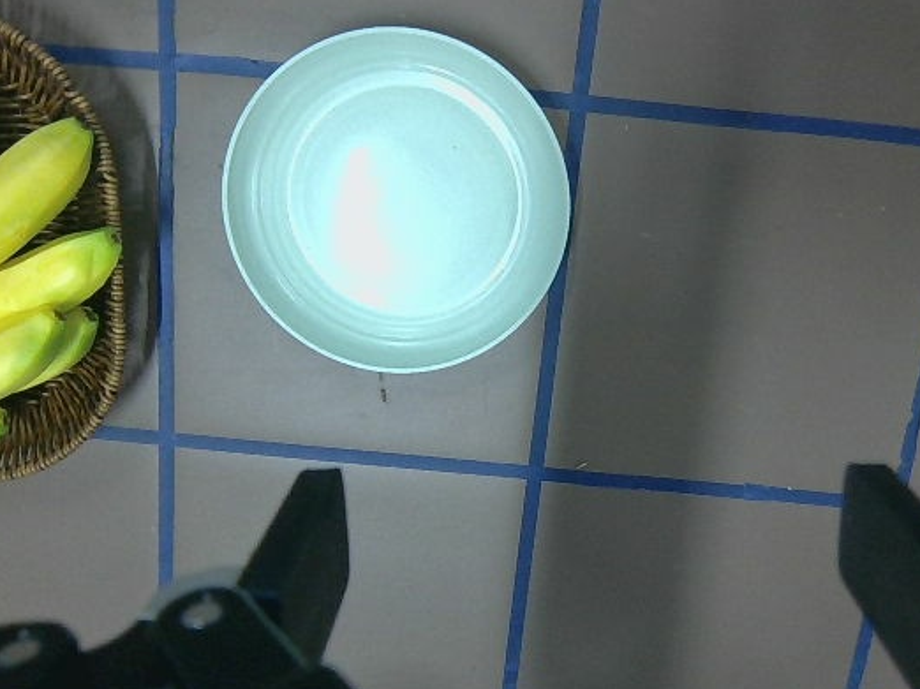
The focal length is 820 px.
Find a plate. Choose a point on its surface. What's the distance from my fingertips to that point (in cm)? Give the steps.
Where the fingertips would meet: pixel (591, 486), depth ≈ 15.9 cm
Plate: pixel (395, 191), depth ≈ 47.8 cm
Ahead = object depth − fingertip depth = 47.8 − 15.9 = 31.9 cm
Right of the fingertips ≈ -9.1 cm
Down from the fingertips ≈ -9.4 cm
Distance = √(ahead² + right² + down²) = √(31.9² + (-9.1)² + (-9.4)²) = 34.5 cm
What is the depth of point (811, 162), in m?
0.482
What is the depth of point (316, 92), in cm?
45.9
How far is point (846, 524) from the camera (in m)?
0.142
